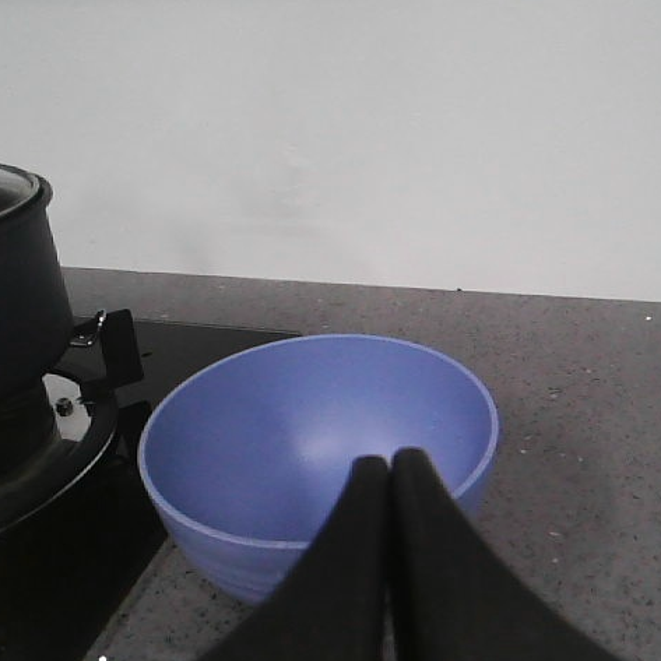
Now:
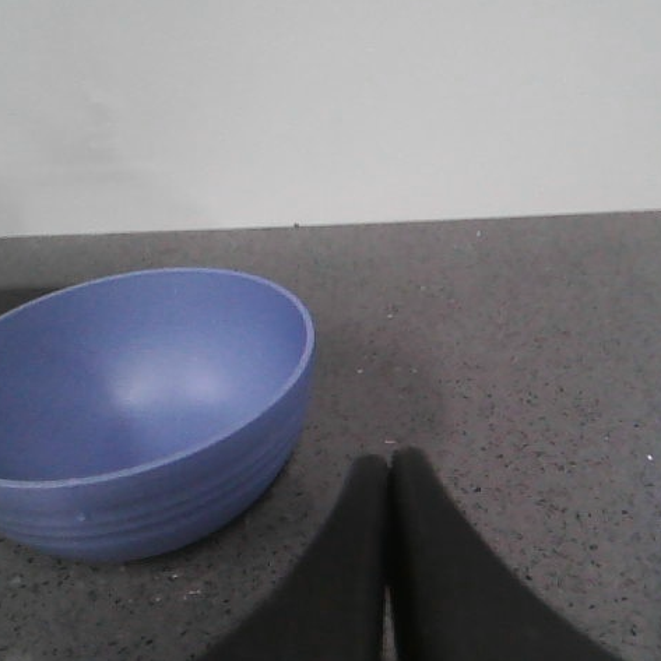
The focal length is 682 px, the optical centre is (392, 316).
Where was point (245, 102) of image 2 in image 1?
[427, 172]
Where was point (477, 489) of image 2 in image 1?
[649, 603]
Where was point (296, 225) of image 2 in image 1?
[459, 290]
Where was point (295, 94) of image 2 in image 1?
[476, 167]
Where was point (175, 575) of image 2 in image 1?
hidden
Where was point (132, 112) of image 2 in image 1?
[323, 174]
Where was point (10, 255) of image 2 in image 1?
[200, 293]
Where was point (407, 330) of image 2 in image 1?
[571, 414]
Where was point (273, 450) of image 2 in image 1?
hidden
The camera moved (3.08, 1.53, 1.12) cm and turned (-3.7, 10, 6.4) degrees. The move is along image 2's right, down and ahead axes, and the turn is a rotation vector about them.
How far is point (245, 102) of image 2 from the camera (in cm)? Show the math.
Match in image 1: (427, 172)
Lens distortion: small
Without the rotation = (427, 172) rotated by (3.7, -10, -6.4) degrees = (288, 127)
Parallax in x = 288 − 245 = 43 px
Pixels from centre = 288 − 392 = -104 px
Depth = (focal length × move right − pixels from centre × move ahead) / parallax = (682 × 3.08 − (-104) × 1.12) / 43 = (2100.56 − (-116.48)) / 43 = 2217.04 / 43 = 51.6 cm
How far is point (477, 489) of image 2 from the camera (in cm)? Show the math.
Match in image 1: (649, 603)
Lens distortion: small
Without the rotation = (649, 603) rotated by (3.7, -10, -6.4) degrees = (542, 518)
Parallax in x = 542 − 477 = 65 px
Pixels from centre = 542 − 392 = 150 px
Depth = (focal length × move right − pixels from centre × move ahead) / parallax = (682 × 3.08 − 150 × 1.12) / 65 = (2100.56 − 168) / 65 = 1932.56 / 65 = 29.7 cm
